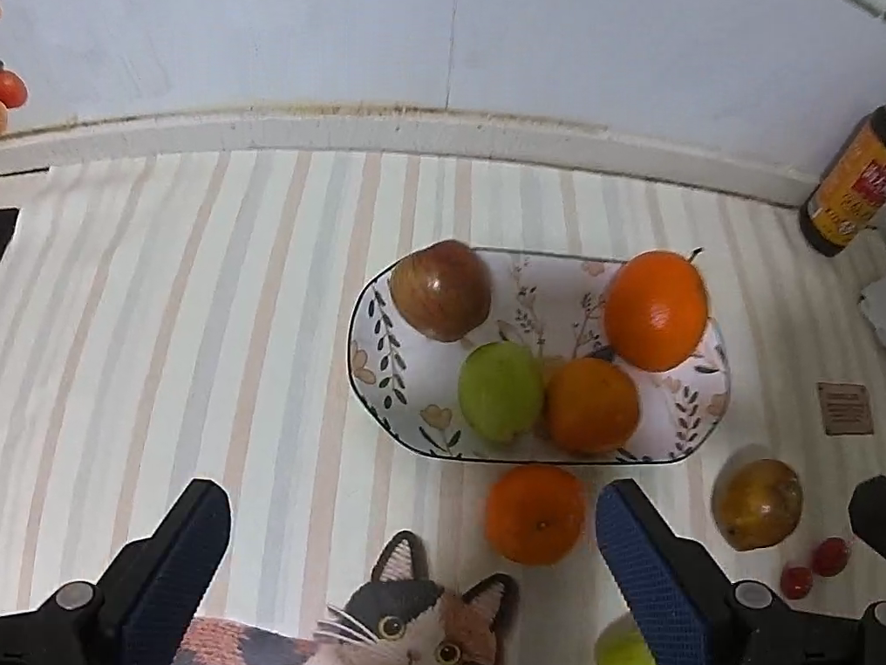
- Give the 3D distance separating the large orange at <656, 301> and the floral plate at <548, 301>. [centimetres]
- 9.0cm.
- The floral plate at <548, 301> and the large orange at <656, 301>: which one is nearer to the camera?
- The large orange.
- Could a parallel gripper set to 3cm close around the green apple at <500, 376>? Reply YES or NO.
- NO.
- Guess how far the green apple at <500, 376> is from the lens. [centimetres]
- 30.9cm.
